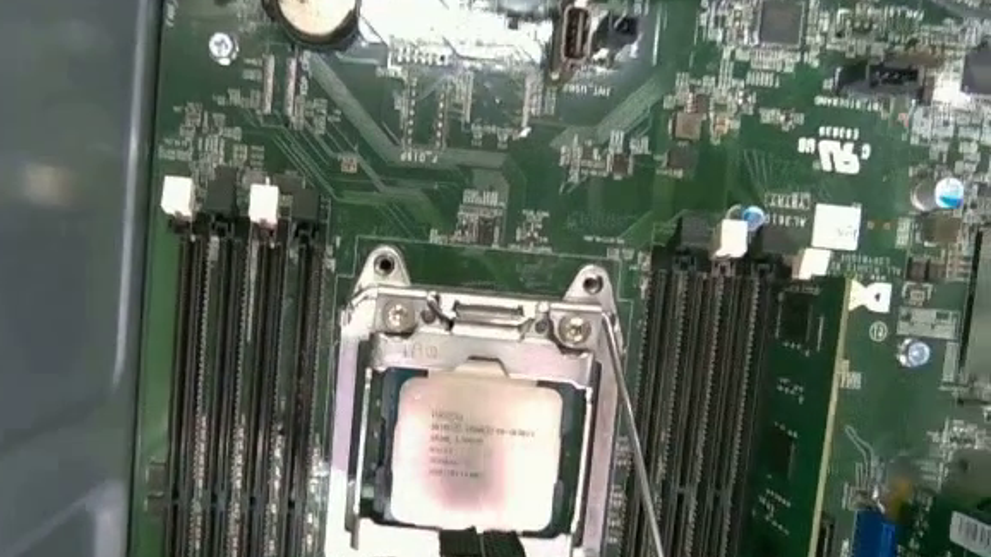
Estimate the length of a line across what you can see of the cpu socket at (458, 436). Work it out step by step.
True size ≈ 7.7 cm
Edges: (333, 426), (613, 449)
Apparent size = √((613 − 333)² + (449 − 426)²) = 281 px
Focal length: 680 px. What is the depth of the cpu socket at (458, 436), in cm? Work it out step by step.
Distance = focal length × true size ÷ apparent size = 680 × 7.7 ÷ 281 = 18.6 cm
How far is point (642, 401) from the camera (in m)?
0.19
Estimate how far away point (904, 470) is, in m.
0.19
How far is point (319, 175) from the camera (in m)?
0.18
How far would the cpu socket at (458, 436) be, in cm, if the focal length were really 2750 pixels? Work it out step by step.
Distance = focal length × true size ÷ apparent size = 2750 × 7.7 ÷ 281 = 75.4 cm
